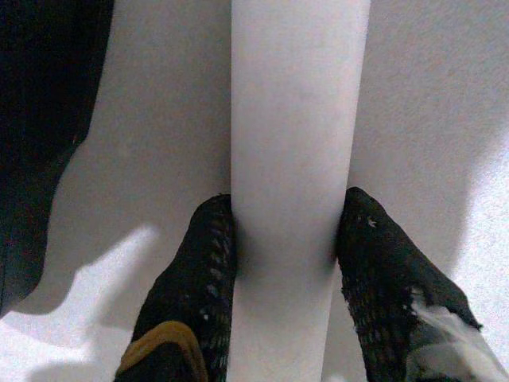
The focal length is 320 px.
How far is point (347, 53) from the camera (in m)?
0.07
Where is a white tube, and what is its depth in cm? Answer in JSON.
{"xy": [297, 49], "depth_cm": 6.4}
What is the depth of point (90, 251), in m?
0.12
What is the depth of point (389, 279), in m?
0.06
